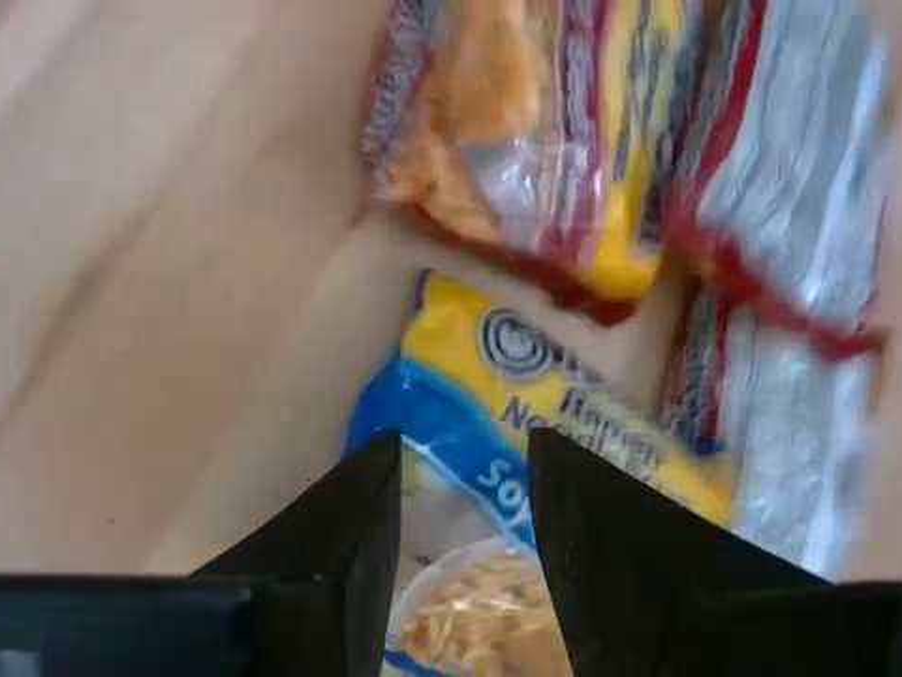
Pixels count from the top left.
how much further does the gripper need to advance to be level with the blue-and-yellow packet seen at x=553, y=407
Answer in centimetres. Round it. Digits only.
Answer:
7
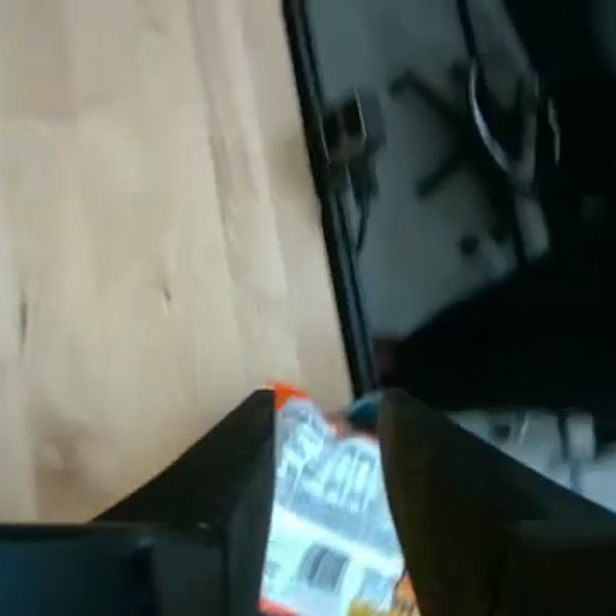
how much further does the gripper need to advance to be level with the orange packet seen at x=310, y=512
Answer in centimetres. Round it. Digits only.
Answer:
14
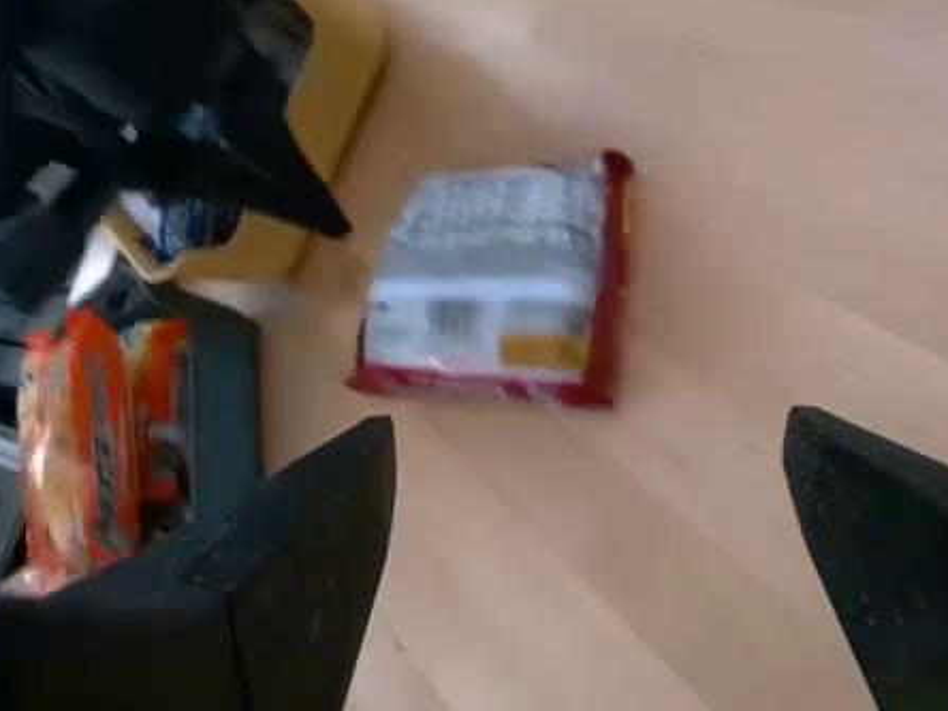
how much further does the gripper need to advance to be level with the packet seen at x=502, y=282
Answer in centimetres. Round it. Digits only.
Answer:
18
